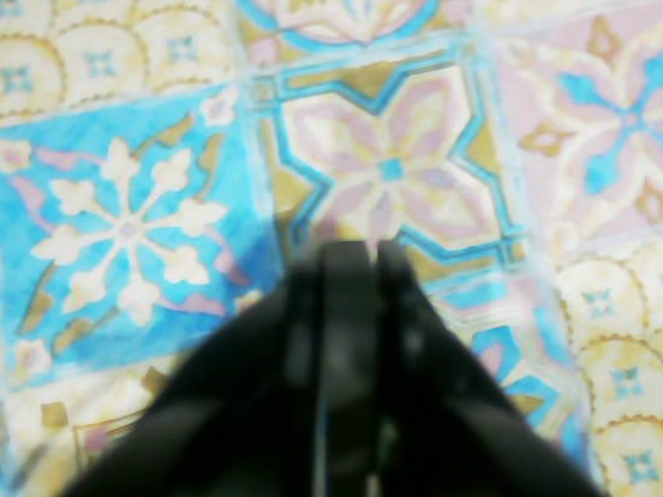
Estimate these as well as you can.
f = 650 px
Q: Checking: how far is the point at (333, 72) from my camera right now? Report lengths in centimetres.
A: Around 24.2 cm.
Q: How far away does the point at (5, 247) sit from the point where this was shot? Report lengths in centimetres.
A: It's about 22.1 cm away.
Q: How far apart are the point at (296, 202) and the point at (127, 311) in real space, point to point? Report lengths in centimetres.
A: It's about 6.7 cm.
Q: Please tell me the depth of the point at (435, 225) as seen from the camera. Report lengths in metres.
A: The camera is 0.226 m from the point at (435, 225).
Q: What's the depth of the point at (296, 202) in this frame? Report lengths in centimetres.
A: Somewhere near 22.7 cm.
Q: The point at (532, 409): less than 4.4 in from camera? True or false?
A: false
